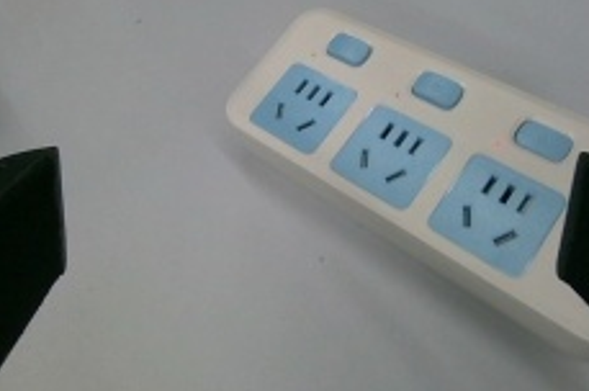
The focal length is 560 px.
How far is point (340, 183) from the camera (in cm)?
20.9
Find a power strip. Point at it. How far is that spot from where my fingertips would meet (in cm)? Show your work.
Where the fingertips would meet: at (298, 161), depth ≈ 11.2 cm
Power strip: at (441, 153), depth ≈ 20.4 cm
Ahead = object depth - fingertip depth = 20.4 - 11.2 = 9.2 cm
Right of the fingertips ≈ 6.0 cm
Down from the fingertips ≈ 0.3 cm
Straight-line distance = sqrt(ahead^2 + right^2 + down^2) = sqrt(9.2^2 + 6.0^2 + 0.3^2) = 11.0 cm
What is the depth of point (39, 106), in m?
0.315
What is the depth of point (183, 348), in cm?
22.4
